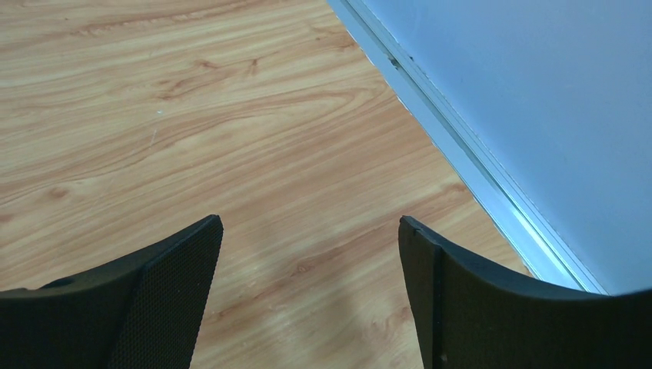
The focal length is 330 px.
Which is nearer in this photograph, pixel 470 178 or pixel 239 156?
pixel 239 156

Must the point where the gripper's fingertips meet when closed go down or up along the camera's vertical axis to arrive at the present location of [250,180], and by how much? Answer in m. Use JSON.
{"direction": "up", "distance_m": 0.021}

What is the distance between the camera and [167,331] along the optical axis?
3.87 inches

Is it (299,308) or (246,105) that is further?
(246,105)

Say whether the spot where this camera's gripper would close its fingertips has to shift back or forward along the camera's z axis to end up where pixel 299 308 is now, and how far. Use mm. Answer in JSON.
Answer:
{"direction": "forward", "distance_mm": 49}

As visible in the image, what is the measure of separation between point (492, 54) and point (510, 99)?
44 mm

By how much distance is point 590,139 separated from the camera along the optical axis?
25.7 centimetres

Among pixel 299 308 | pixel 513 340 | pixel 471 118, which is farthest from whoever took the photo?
pixel 471 118

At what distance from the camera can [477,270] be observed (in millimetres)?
85

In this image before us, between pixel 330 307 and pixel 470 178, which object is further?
pixel 470 178

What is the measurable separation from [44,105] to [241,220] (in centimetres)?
16.1

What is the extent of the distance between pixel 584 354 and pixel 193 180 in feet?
0.710

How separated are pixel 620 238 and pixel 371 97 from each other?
0.234 m

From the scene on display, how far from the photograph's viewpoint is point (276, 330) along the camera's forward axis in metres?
0.190

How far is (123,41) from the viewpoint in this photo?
26.4 centimetres

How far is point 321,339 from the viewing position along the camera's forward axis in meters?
0.193

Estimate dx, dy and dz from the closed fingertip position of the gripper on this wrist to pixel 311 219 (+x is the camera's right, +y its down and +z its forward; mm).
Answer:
(-2, 5, 76)

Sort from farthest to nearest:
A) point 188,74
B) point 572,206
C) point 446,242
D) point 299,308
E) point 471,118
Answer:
point 471,118 > point 572,206 > point 188,74 > point 299,308 > point 446,242

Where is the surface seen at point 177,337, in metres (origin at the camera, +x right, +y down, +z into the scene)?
(-0.047, 0.050, 0.105)

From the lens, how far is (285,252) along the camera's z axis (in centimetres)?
21.2

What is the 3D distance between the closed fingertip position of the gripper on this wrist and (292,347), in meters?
0.085

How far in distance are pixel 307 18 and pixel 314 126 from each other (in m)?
0.125

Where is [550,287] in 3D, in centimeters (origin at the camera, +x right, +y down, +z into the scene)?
(5.2, 2.4, 7.5)

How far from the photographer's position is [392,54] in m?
0.341

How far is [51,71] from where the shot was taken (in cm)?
24.1

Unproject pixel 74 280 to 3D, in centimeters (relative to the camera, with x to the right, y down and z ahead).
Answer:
(-5.9, 2.4, 7.8)

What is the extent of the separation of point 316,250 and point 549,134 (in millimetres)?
227
